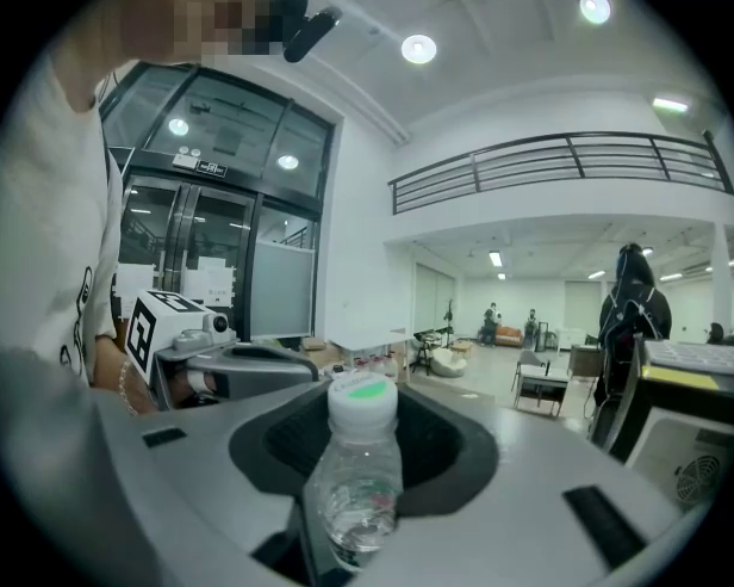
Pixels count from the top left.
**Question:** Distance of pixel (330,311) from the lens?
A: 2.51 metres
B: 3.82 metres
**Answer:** A

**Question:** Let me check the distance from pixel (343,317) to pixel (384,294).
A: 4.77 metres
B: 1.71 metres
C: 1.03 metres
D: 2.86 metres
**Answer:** C

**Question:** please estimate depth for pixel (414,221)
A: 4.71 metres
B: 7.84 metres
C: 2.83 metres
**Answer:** C

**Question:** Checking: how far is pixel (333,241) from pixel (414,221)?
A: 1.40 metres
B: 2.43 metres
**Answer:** A

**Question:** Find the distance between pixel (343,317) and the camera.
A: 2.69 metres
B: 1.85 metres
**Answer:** A

